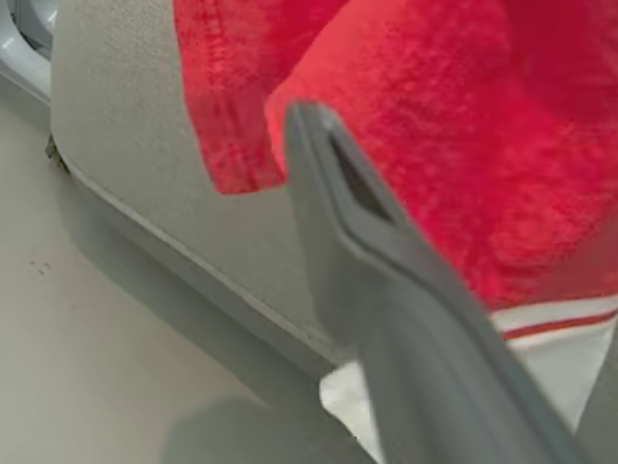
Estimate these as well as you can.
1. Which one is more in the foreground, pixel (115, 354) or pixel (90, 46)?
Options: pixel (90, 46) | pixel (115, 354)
pixel (90, 46)
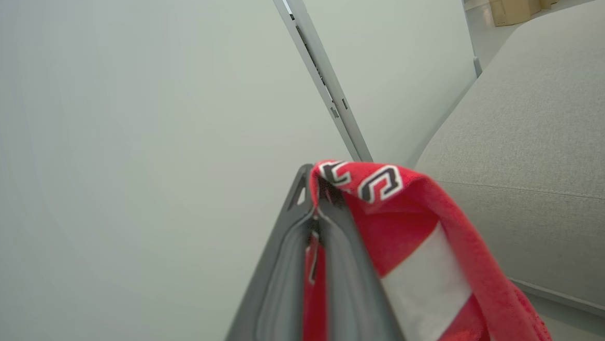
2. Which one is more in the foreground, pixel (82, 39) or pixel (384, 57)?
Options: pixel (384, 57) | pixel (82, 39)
pixel (82, 39)
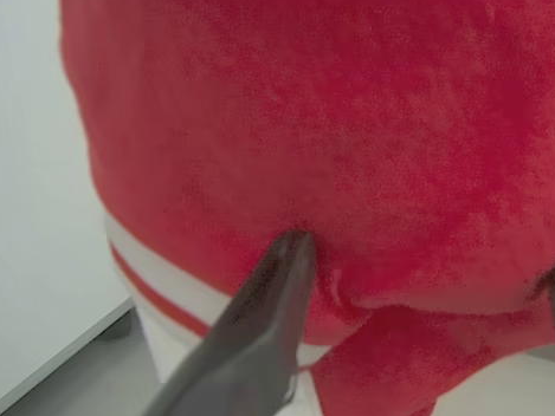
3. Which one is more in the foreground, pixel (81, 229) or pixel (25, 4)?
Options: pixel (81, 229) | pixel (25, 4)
pixel (25, 4)
